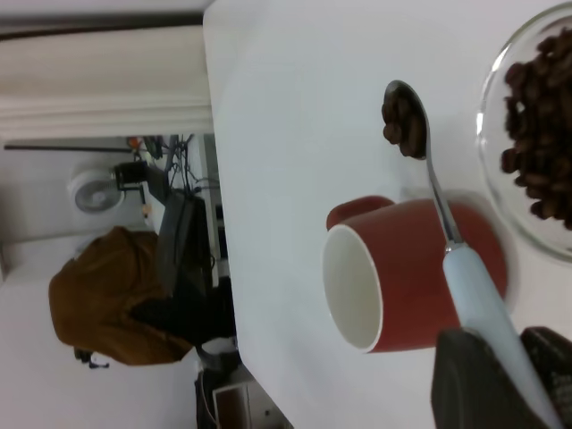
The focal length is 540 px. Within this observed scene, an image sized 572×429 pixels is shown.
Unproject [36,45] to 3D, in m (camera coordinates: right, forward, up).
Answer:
(-0.397, 0.888, 0.282)

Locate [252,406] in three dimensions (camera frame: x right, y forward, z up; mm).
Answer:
(-158, 2934, -1005)

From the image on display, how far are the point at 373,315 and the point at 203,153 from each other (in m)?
1.112

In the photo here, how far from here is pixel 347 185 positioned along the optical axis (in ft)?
1.648

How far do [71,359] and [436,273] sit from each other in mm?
3150

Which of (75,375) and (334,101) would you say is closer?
(334,101)

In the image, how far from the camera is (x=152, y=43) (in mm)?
929

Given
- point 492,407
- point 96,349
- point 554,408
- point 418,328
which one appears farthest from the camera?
point 96,349

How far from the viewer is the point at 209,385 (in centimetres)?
299.4

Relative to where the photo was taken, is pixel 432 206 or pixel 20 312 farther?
pixel 20 312

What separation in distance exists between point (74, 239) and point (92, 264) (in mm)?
766

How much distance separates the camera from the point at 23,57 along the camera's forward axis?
88.3cm

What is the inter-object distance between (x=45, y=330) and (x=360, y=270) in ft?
9.973

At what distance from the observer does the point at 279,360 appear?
0.759 m

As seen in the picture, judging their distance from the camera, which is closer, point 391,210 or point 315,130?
point 391,210

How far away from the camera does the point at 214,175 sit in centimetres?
141.1

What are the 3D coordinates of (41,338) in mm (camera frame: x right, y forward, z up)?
(-1318, 3011, -654)

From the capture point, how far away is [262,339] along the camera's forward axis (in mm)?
823

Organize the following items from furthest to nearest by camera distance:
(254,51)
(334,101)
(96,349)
(96,349) > (254,51) > (334,101)

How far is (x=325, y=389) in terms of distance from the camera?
2.029 feet

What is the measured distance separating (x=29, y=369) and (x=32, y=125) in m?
2.508

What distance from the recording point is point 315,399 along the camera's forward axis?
653 mm

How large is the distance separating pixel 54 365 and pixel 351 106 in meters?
3.041
